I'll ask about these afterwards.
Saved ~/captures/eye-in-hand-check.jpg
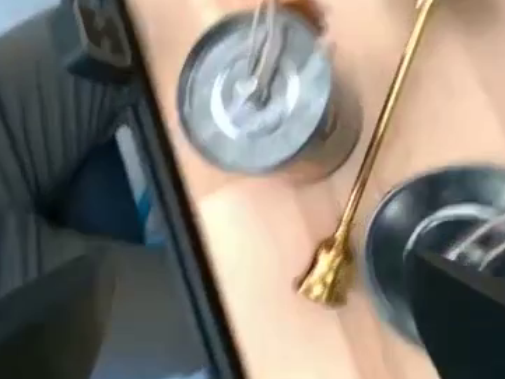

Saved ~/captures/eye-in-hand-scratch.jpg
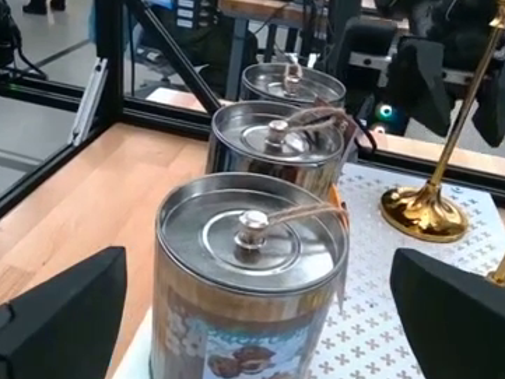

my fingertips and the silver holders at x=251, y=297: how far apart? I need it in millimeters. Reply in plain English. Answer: roughly 44 millimeters
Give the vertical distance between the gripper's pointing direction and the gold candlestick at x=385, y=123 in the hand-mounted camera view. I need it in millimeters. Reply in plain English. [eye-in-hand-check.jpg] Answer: 4 millimeters up in the wrist view.
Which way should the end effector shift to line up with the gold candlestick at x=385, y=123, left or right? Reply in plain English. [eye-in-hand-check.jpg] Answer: Pretty sure it's right.
